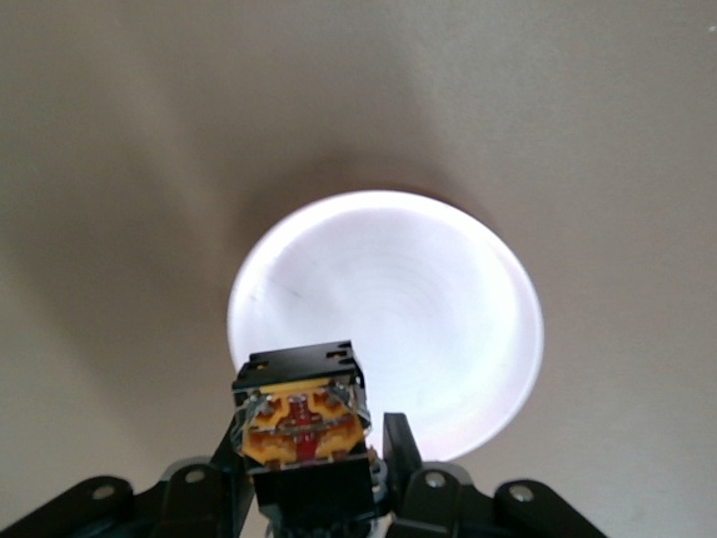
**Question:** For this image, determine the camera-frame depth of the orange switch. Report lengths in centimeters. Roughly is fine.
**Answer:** 12

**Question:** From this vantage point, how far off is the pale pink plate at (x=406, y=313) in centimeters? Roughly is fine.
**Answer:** 30

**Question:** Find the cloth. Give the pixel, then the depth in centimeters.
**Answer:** no cloth visible

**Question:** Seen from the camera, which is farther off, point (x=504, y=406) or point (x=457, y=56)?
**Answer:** point (x=504, y=406)

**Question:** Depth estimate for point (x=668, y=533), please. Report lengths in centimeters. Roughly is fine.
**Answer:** 34

